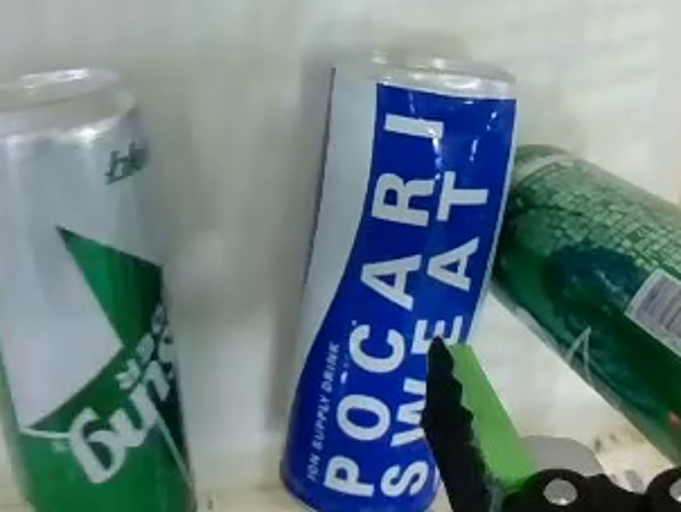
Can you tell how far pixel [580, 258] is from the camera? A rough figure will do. Maybe 8 in.
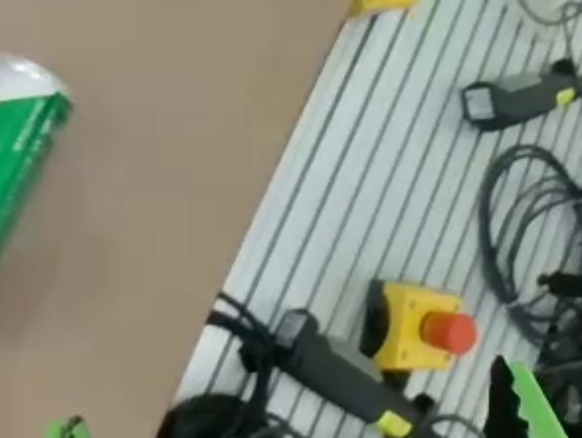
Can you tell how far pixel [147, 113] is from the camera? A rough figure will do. Maybe 16 in.
